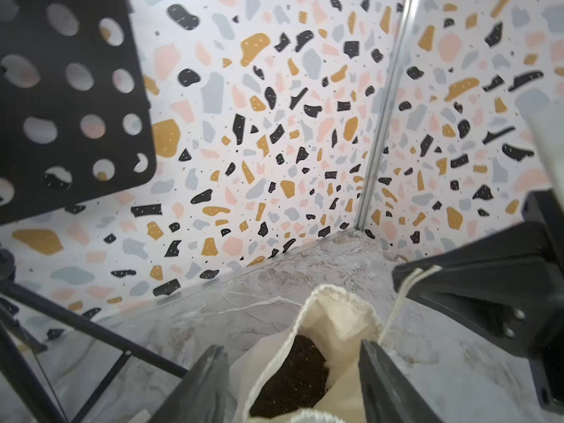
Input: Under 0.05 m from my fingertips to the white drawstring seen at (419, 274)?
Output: no
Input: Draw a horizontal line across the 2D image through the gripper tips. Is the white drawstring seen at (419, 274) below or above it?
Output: above
